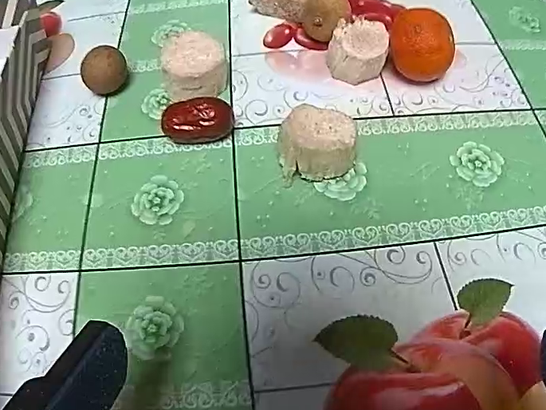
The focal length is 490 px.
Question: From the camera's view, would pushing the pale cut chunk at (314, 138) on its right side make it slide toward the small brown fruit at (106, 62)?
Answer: yes

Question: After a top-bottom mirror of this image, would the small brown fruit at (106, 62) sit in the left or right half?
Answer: left

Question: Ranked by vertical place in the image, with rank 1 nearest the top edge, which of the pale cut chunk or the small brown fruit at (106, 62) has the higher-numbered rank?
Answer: the pale cut chunk

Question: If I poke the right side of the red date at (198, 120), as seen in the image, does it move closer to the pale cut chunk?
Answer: no

